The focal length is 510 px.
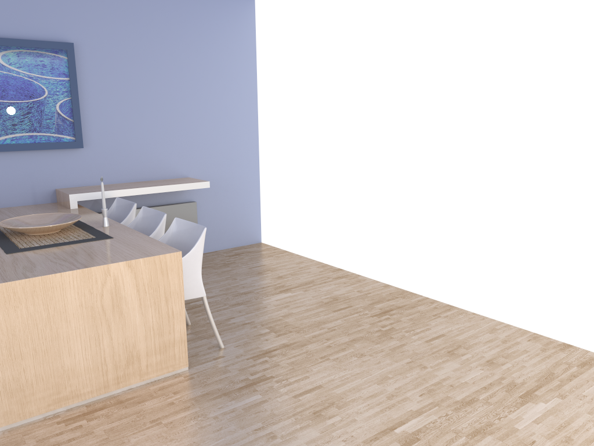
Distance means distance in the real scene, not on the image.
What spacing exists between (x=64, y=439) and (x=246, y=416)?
2.77ft

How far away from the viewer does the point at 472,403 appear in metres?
2.63

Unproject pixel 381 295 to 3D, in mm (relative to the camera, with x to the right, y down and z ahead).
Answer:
(697, 597, 4217)

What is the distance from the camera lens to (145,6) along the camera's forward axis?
4.84 metres

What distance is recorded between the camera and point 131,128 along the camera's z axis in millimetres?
4933

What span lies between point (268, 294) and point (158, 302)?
1543 millimetres

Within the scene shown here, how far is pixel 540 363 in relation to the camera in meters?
3.04

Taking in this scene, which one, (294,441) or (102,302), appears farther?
(102,302)

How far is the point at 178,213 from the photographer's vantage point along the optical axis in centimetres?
528

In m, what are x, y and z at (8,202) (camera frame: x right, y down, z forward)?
(-2.46, -0.18, 4.40)

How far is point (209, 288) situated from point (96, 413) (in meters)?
1.91

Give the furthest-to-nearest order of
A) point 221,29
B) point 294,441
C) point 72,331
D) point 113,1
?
point 221,29, point 113,1, point 72,331, point 294,441

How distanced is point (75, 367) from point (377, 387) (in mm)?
1583

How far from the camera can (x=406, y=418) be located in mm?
2509

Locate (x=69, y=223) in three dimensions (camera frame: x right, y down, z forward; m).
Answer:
(-1.46, 0.00, 3.30)

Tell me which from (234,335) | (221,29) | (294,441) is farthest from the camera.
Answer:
(221,29)

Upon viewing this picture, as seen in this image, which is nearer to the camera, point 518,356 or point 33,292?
point 33,292

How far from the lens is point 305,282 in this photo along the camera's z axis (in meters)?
4.58

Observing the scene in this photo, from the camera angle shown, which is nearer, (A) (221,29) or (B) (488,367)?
(B) (488,367)

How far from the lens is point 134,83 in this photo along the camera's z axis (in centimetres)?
489

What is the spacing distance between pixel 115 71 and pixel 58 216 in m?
1.79

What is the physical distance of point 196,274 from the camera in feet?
10.3

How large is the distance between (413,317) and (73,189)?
310cm
